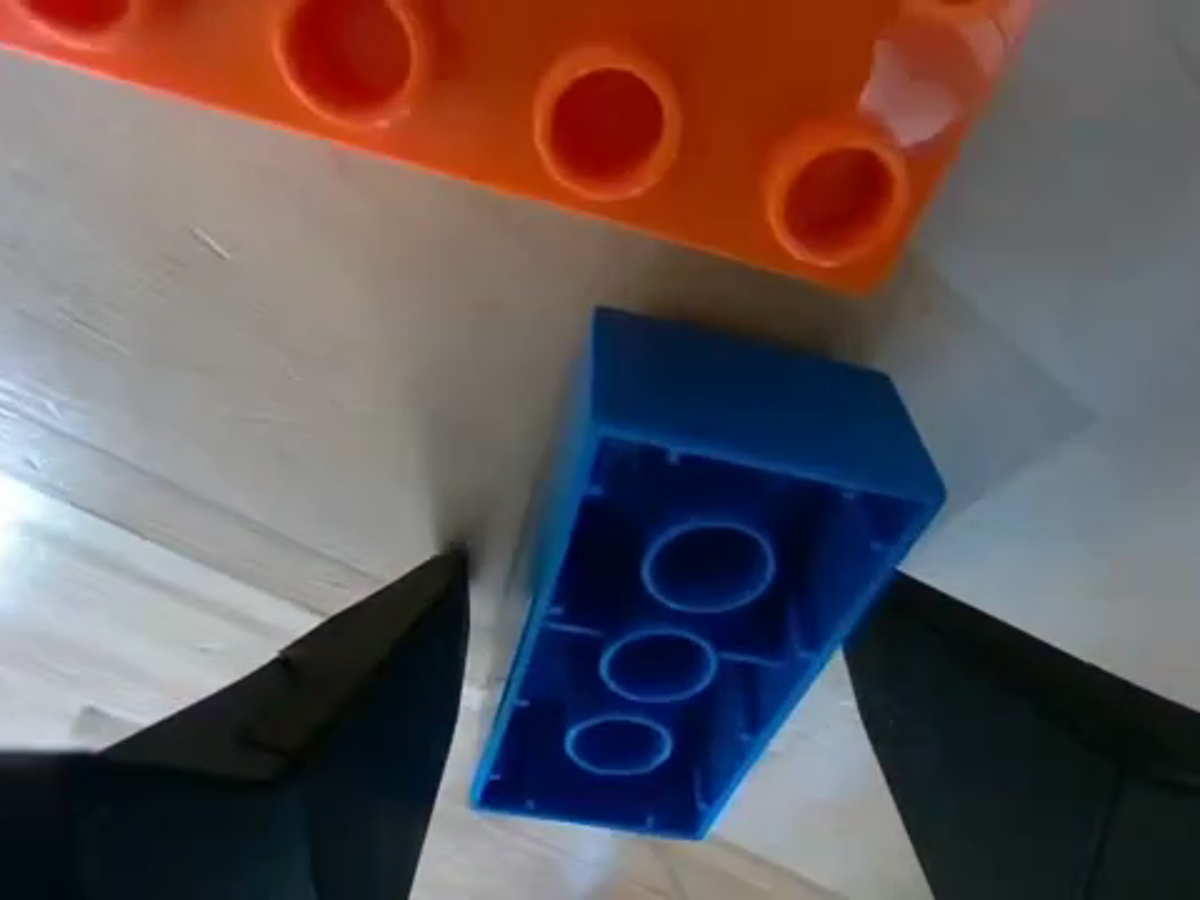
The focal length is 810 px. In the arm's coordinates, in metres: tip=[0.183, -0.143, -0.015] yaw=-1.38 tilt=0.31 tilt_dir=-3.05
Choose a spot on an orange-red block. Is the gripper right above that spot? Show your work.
Orange-red block: at (516, 91)
Going straight down, the gripper lands at: (670, 599)
Gap right in the image ~ -0.014 m
Gap up in the image ~ 0.069 m
Image right, in the arm's axes = (cos(yaw), sin(yaw)) = (cos(-1.38), sin(-1.38)) = (0.190, -0.982)
Image up, in the arm's axes = (-sin(yaw), cos(yaw)) = (0.982, 0.190)
Move = gap right * image right + gap up * image up = -0.014 * (0.190, -0.982) + 0.069 * (0.982, 0.190) = (0.065, 0.027) m
New position = tip + move = (0.183, -0.143) + (0.065, 0.027) = (0.248, -0.116) m
Distance to move = sqrt(0.065**2 + 0.027**2) = 0.070 m
Lined up (within 0.02 m)? 0.070 >= 0.02, so no
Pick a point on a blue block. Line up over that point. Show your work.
Blue block: at (703, 588)
Going straight down, the gripper lands at: (670, 599)
Gap right in the image ~ 0.002 m
Gap up in the image ~ 0.021 m
Image right, in the arm's axes = (cos(yaw), sin(yaw)) = (cos(-1.38), sin(-1.38)) = (0.190, -0.982)
Image up, in the arm's axes = (-sin(yaw), cos(yaw)) = (0.982, 0.190)
Move = gap right * image right + gap up * image up = 0.002 * (0.190, -0.982) + 0.021 * (0.982, 0.190) = (0.021, 0.002) m
New position = tip + move = (0.183, -0.143) + (0.021, 0.002) = (0.204, -0.141) m
Distance to move = sqrt(0.021**2 + 0.002**2) = 0.021 m
Already lined up (within 0.02 m)? 0.021 >= 0.02, so no
